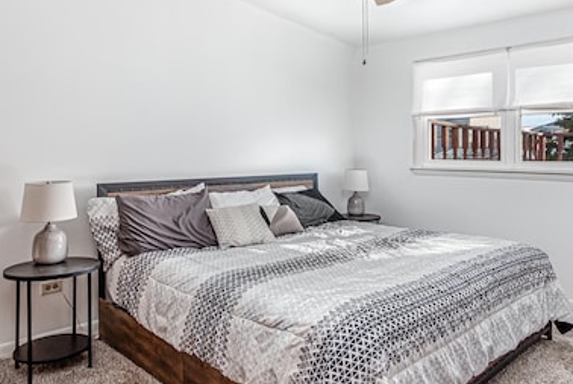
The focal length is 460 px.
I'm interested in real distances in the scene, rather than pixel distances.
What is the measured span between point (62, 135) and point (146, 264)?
3.46 feet

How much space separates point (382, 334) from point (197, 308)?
3.18ft

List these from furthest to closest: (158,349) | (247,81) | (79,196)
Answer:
(247,81), (79,196), (158,349)

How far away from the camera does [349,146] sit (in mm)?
5288

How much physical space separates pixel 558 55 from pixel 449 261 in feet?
7.86

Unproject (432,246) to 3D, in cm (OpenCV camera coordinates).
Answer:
(97, 35, 300)

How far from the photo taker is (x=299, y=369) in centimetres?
177

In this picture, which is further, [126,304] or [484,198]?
[484,198]

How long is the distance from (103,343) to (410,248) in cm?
207

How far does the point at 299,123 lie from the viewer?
4689 millimetres

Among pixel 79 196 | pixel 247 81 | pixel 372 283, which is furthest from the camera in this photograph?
pixel 247 81

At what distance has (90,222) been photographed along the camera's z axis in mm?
3116

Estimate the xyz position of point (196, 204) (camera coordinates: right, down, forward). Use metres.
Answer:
(-0.63, 0.07, 3.37)

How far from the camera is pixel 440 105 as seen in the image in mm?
4532

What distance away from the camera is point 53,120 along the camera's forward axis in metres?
3.06

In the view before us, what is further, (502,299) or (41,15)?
(41,15)

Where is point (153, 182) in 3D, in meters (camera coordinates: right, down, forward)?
(-0.96, -0.08, 3.50)

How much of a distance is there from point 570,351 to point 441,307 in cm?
145

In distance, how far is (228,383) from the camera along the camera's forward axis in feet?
7.03

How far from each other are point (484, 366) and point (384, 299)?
0.68 m

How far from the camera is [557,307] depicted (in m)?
2.85

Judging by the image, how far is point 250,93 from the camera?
4.21 metres

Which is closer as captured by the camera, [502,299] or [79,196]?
[502,299]
